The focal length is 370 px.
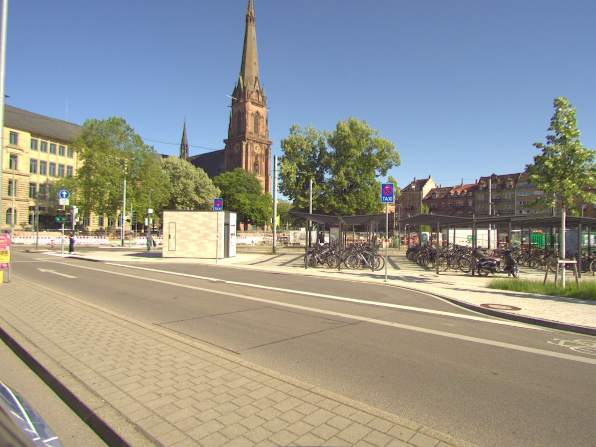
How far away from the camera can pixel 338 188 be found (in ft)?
192

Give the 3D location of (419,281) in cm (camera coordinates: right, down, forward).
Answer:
(429, 200, 1295)

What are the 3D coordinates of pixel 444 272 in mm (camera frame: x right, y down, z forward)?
(6667, 2185, 16645)

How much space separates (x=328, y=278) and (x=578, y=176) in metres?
8.34

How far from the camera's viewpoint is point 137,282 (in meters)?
12.0

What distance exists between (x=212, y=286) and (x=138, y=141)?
62.9 meters

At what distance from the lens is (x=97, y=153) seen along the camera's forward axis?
7090 centimetres

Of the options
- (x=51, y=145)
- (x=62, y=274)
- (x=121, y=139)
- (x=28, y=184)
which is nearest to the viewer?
(x=62, y=274)

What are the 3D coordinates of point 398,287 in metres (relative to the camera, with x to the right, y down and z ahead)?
(3.01, 1.86, 11.03)

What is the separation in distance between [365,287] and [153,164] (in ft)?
203

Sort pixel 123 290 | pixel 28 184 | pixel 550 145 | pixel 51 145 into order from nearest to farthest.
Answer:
pixel 123 290 < pixel 550 145 < pixel 28 184 < pixel 51 145

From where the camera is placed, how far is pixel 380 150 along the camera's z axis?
61.8m

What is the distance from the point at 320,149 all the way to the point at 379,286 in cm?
5672

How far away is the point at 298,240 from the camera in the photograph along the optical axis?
48.1 metres

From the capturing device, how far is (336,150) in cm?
6311

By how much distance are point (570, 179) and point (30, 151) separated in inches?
3287

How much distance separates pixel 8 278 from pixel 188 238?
11.5 meters

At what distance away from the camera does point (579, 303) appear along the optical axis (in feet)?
28.5

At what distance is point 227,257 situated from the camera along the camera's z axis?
23.6m

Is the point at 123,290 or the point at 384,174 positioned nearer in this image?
the point at 123,290

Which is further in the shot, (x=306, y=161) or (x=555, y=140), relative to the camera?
(x=306, y=161)

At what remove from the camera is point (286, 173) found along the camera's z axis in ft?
196

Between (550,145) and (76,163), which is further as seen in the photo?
(76,163)
